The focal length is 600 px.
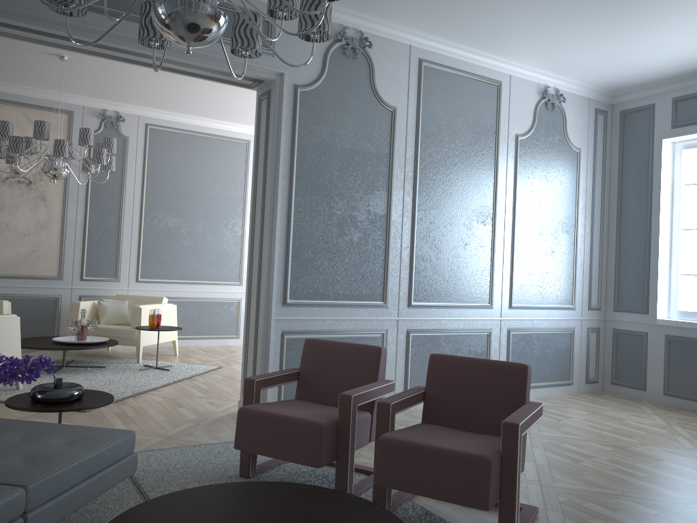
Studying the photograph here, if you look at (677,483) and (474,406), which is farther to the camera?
(677,483)

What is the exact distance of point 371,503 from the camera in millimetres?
1944

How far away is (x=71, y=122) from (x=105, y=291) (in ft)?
6.17

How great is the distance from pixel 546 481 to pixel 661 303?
9.45 feet

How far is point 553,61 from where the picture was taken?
191 inches

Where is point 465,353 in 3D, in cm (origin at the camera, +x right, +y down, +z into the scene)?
(91, 80, 468)

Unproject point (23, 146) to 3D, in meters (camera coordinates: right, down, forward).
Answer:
(-2.60, -0.84, 4.82)

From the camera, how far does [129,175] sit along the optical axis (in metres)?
6.89

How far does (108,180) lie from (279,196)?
3703 millimetres

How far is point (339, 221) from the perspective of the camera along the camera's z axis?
4.10 meters

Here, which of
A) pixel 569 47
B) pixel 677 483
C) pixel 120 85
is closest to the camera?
pixel 677 483

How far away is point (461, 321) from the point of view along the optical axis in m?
4.66

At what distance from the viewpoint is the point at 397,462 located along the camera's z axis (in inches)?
88.6

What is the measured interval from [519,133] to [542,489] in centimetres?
305

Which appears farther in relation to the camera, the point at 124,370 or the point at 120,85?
the point at 120,85

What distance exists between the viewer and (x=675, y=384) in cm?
498

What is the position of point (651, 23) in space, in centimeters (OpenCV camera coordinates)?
(204, -153, 405)

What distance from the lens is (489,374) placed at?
261 centimetres

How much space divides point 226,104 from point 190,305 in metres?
2.41

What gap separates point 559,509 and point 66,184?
5871 mm

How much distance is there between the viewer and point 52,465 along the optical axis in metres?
1.78

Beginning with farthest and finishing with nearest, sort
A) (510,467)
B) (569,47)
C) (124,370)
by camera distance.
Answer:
(124,370), (569,47), (510,467)

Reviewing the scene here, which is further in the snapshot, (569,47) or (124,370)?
(124,370)
